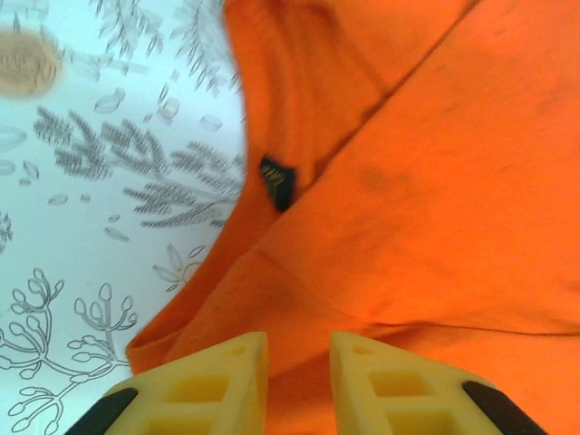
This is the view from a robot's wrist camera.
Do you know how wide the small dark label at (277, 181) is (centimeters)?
Around 1.2 centimeters across.
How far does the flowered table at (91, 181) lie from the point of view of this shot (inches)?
Looks like 5.2 inches.
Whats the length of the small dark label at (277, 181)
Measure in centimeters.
1.8 centimeters or so.
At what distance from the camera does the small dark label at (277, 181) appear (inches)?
5.2 inches.
